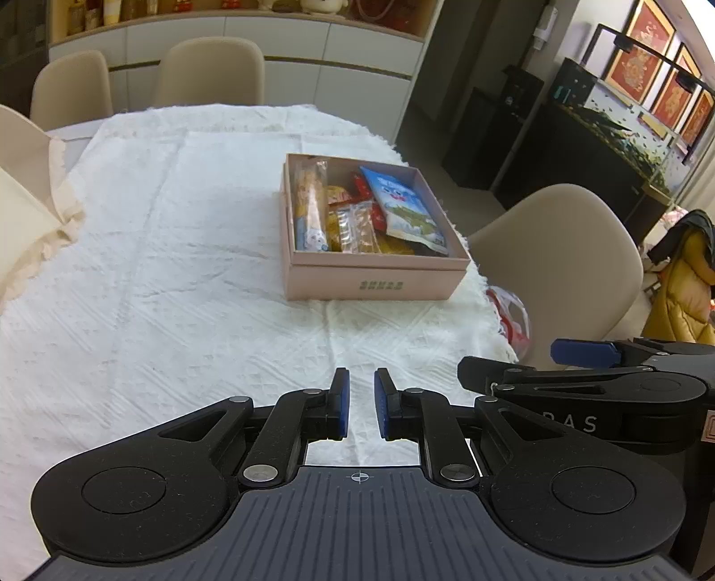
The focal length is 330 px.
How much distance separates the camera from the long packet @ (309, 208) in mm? 373 mm.
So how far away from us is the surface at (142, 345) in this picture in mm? 273 mm or so.
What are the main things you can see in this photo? Box of packets, table, chairs, cabinets, framed pictures, black gripper
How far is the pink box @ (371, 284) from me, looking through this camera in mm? Estimated at 354 mm.
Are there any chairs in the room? Yes, there are beige chairs in the room.
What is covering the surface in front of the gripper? It is covered with a white, textured cloth.
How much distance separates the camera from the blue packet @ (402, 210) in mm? 388 mm from the camera.
